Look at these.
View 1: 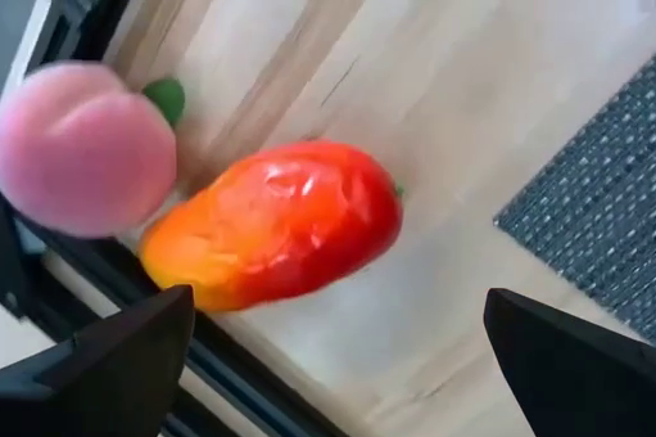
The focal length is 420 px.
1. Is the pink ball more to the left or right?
left
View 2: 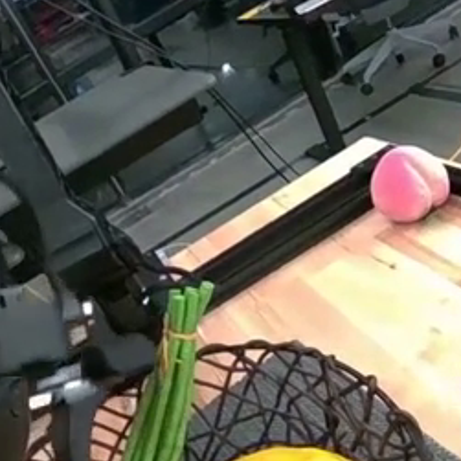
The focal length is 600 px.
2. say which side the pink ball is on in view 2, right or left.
right
